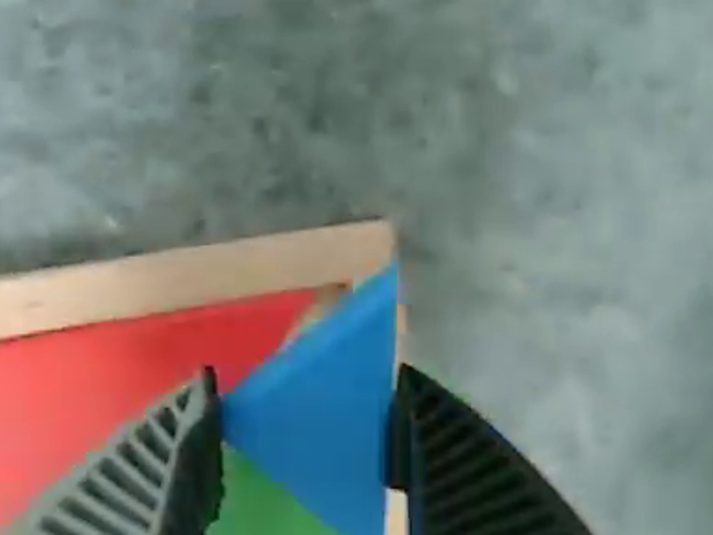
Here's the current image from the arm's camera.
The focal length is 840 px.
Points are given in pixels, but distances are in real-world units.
Can you measure the point at (113, 462) to the point at (351, 107)? Somewhere around 5.4 cm.
Can you measure the point at (534, 519) to the point at (534, 321)? Somewhere around 3.3 cm.
Can you measure the point at (281, 178) to the point at (457, 139)? Somewhere around 2.4 cm.
Range to the point at (113, 462)? Maybe 9.8 cm.
Tell me the distance from the viewpoint to the point at (534, 321). 11.8 cm from the camera.
How far does the camera sit from the point at (457, 139)? About 11.3 cm from the camera.
Depth reading at the point at (351, 107)? It's about 11.0 cm away.
